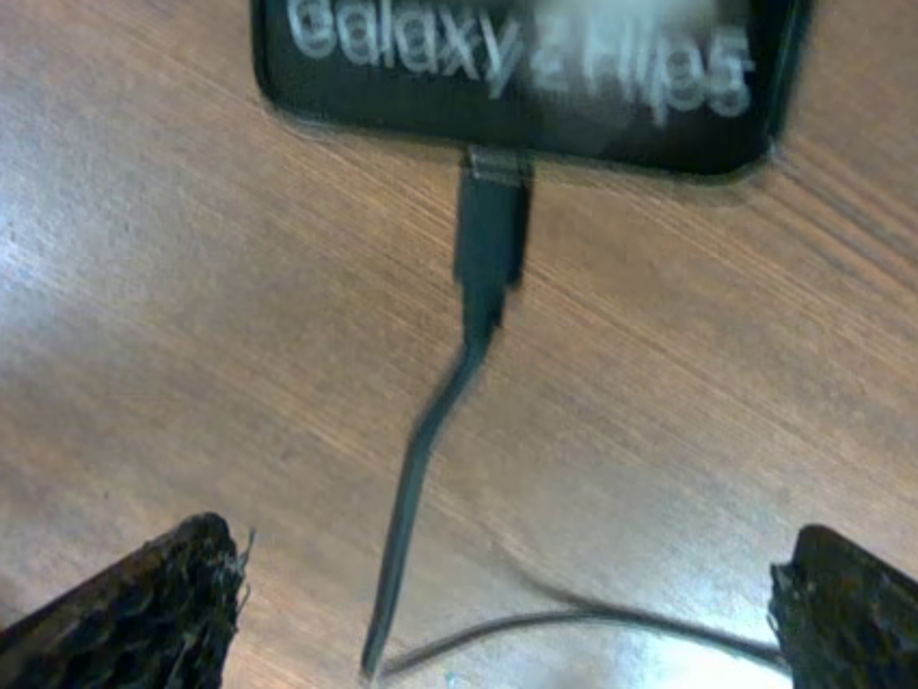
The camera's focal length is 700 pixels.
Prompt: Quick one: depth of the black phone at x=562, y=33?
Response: About 3.2 in.

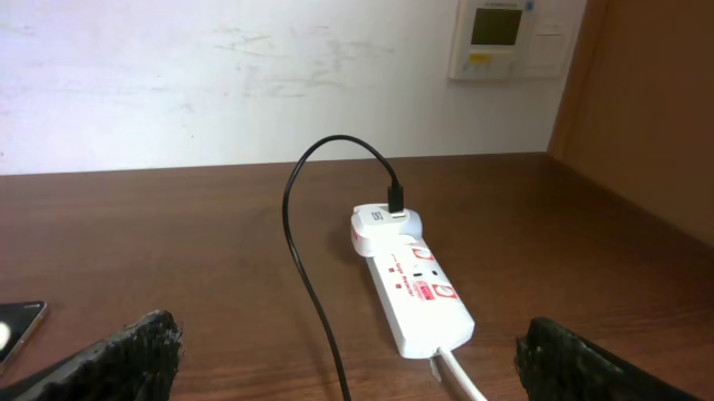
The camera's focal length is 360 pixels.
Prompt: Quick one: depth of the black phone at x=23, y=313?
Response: About 12.2 in.

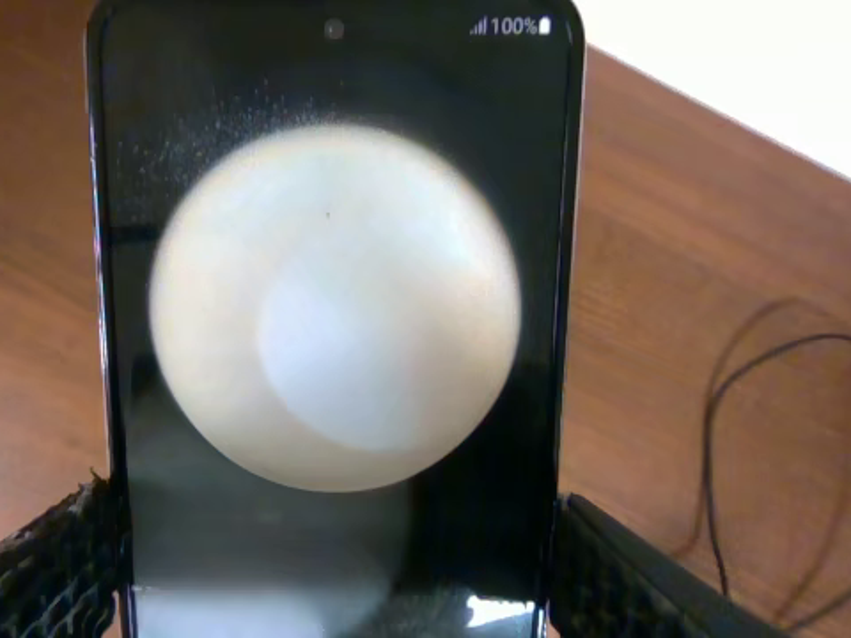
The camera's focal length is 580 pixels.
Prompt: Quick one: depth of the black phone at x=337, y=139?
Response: About 3.4 in.

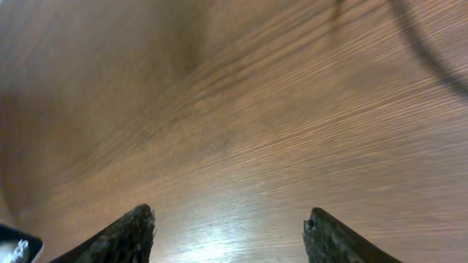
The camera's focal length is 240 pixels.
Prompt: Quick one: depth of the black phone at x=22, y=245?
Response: About 8.0 in.

